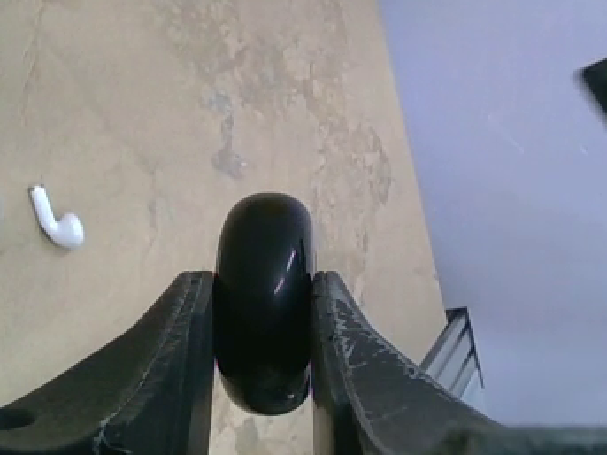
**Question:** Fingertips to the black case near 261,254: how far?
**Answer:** The black case near 261,254 is 13mm away.

